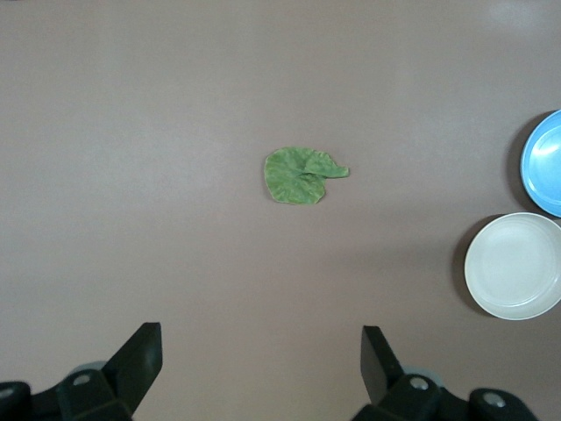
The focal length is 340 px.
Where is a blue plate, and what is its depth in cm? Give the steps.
Location: (540, 162)
Endpoints: (540, 123), (540, 207)
Span in pixels = 207 − 123 = 84 px
Real span ≈ 14.8 cm
Distance = focal length × real span / span in pixels = 340 × 14.8 / 84 = 59.9 cm
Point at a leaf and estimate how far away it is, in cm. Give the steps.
Location: (296, 171)
Endpoints: (265, 175), (347, 175)
Span in pixels = 347 − 265 = 82 px
Real span ≈ 14.7 cm
Distance = focal length × real span / span in pixels = 340 × 14.7 / 82 = 61.0 cm
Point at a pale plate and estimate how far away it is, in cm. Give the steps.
Location: (513, 258)
Endpoints: (512, 214), (512, 319)
Span in pixels = 319 − 214 = 105 px
Real span ≈ 19.6 cm
Distance = focal length × real span / span in pixels = 340 × 19.6 / 105 = 63.5 cm
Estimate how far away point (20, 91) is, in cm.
59.7
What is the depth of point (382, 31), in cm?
59.3
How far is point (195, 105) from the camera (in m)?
0.60
